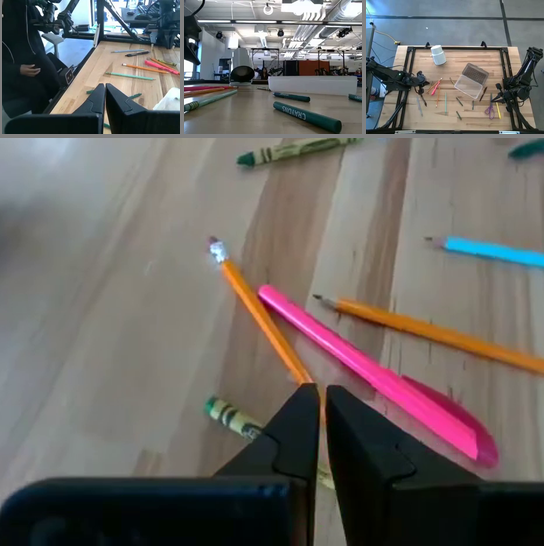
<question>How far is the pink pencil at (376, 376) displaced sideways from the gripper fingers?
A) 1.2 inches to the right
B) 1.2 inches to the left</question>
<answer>A)</answer>
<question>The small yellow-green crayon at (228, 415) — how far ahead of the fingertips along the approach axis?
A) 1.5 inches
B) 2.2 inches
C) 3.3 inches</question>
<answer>B)</answer>
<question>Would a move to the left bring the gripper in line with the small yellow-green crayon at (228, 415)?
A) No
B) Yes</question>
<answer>B)</answer>
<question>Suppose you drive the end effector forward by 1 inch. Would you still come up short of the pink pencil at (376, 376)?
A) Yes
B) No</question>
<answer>A)</answer>
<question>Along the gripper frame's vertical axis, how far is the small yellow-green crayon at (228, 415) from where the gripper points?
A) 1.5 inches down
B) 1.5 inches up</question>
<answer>A)</answer>
